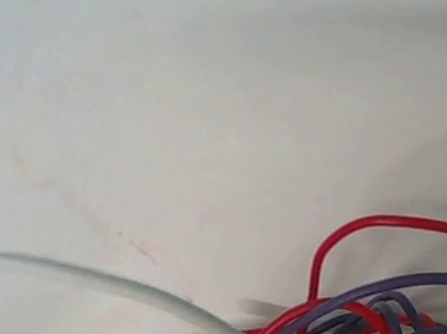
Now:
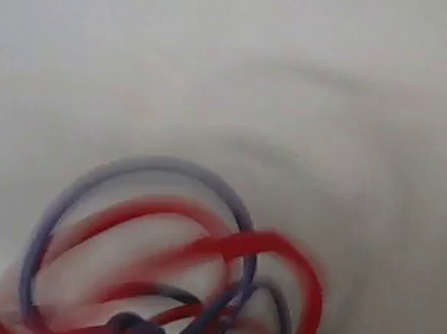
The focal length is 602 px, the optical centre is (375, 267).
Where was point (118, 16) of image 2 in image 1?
[3, 96]
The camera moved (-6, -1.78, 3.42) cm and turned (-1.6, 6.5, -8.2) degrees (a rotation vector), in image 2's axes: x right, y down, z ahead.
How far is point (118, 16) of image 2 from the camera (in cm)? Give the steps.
Same point in image 1: (3, 96)
Lens distortion: too large to triangulate
Depth by eye ≈ 10.9 cm
